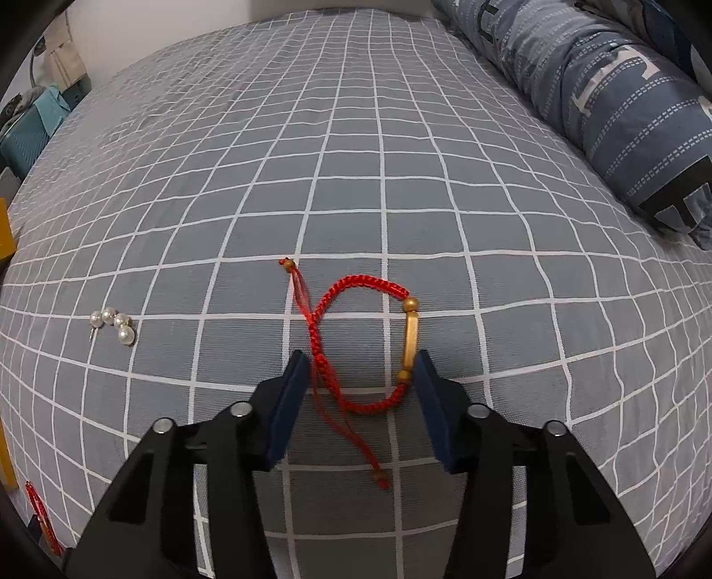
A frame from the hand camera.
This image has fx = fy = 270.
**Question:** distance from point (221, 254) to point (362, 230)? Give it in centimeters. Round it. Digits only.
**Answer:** 9

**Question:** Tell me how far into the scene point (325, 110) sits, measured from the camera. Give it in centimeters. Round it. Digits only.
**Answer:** 26

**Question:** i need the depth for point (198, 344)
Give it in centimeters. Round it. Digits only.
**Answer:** 13

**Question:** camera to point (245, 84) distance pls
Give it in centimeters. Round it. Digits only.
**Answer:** 33

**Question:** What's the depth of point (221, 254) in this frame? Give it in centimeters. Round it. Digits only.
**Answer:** 15

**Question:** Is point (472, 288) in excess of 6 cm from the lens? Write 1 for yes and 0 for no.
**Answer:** 1

